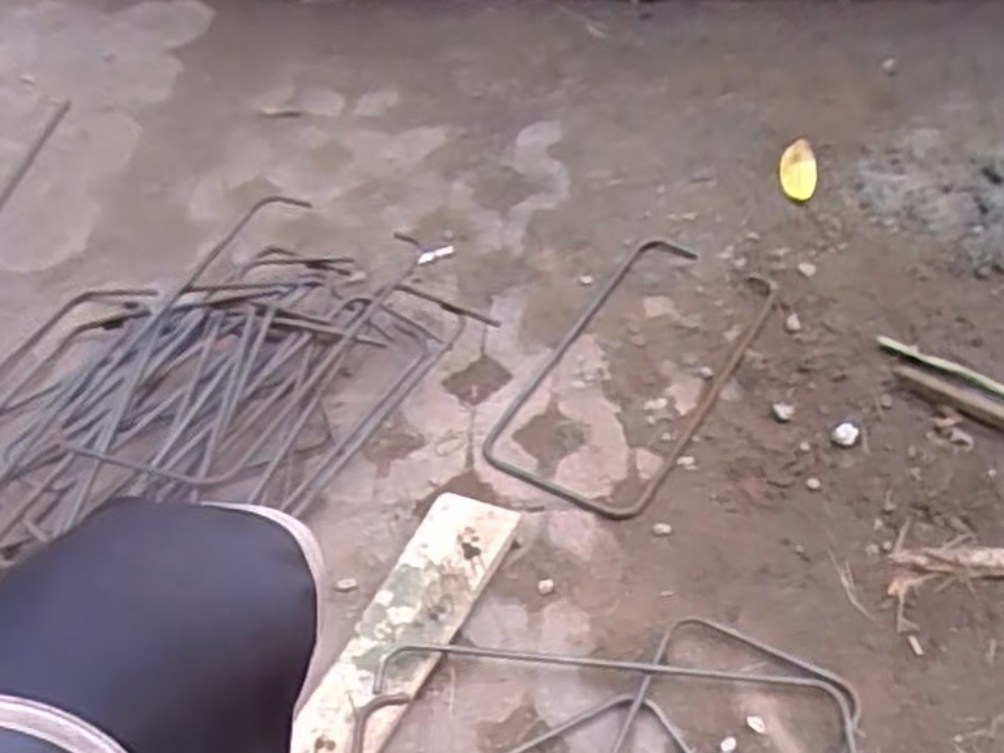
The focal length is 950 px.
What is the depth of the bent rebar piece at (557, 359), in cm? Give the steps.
Opposite edges: (697, 254), (536, 491)
Real span ≈ 28.2 cm
Apparent span = √((697 - 536)² + (491 - 254)²) = 287 px
Distance from the camera = focal length × real span / apparent span = 950 × 28.2 / 287 = 93.3 cm
